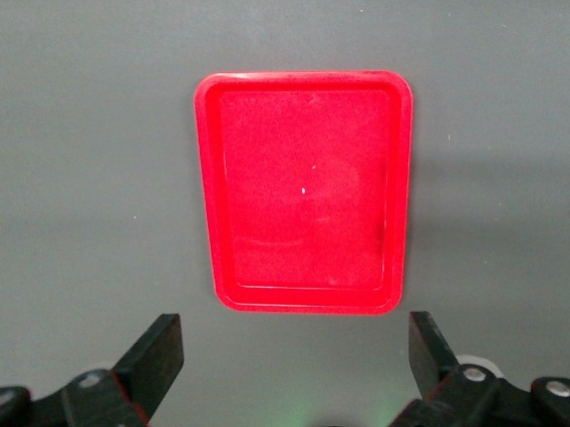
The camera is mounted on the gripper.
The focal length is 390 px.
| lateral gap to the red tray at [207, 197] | Left: 14.3 centimetres. |
